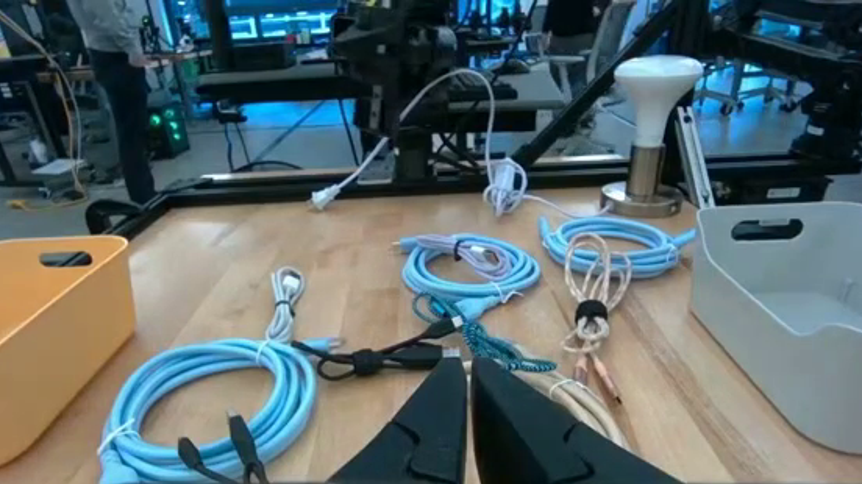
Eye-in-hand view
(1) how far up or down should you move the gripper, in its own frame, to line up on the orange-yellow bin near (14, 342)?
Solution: down 0.076 metres
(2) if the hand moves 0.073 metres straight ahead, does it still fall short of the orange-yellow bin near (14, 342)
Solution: yes
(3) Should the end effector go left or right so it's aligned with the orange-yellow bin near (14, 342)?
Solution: left
